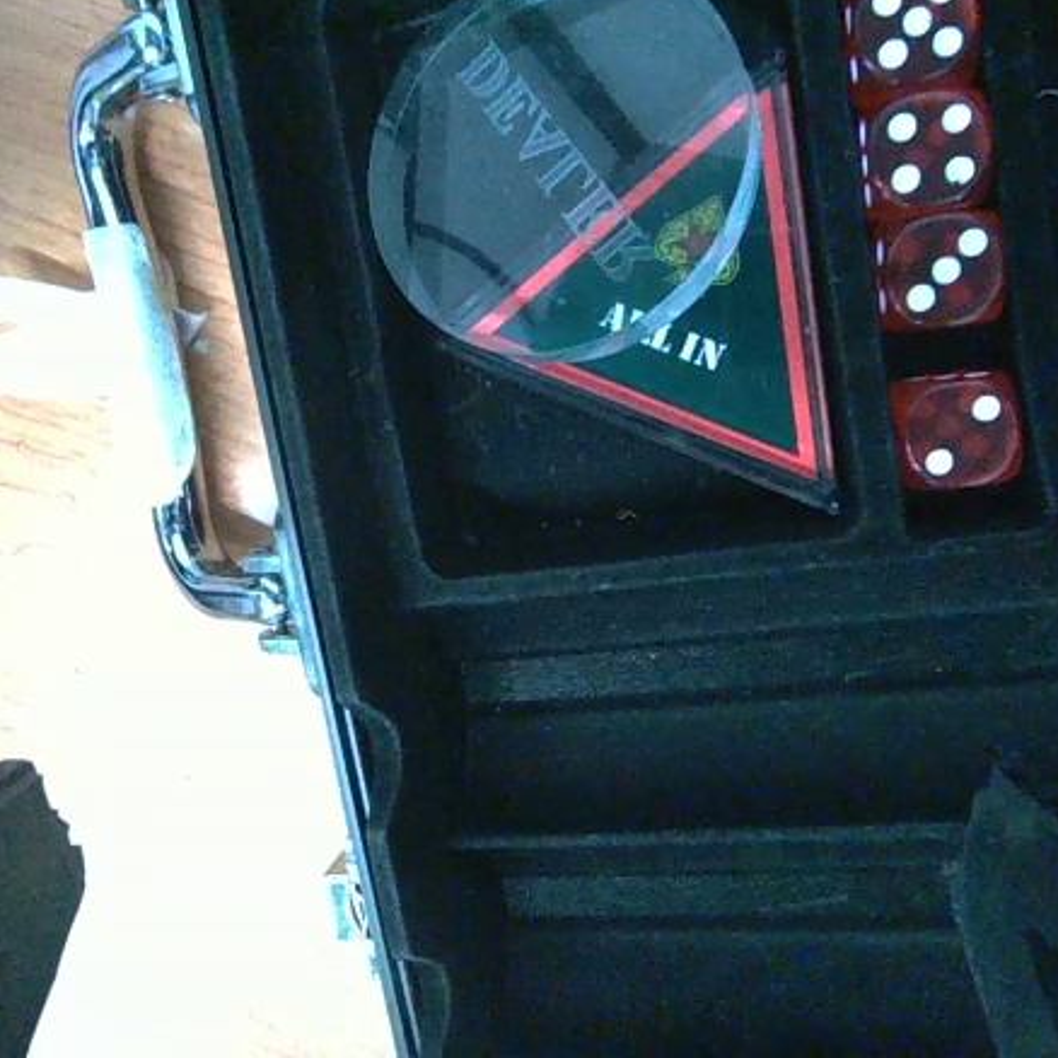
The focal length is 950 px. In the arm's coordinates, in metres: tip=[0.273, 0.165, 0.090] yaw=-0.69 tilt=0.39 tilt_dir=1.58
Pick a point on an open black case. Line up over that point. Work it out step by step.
Open black case: pixel (694, 696)
Spot straight below the gripper: (618, 614)
Gap right in the image ≈ 0.014 m
Gap up in the image ≈ -0.015 m
Image right, in the arm's axes = (cos(yaw), sin(yaw)) = (cos(-0.69), sin(-0.69)) = (0.771, -0.637)
Image up, in the arm's axes = (-sin(yaw), cos(yaw)) = (0.637, 0.771)
Move = gap right × image right + gap up × image up = 0.014 × (0.771, -0.637) + (-0.015) × (0.637, 0.771) = (0.001, -0.020) m
New position = tip + move = (0.273, 0.165) + (0.001, -0.020) = (0.274, 0.145) m
Distance to move = √(0.001² + (-0.020)²) = 0.02002 m
Lined up before the move (within 0.02 m)? 0.02002 ≥ 0.02, so no
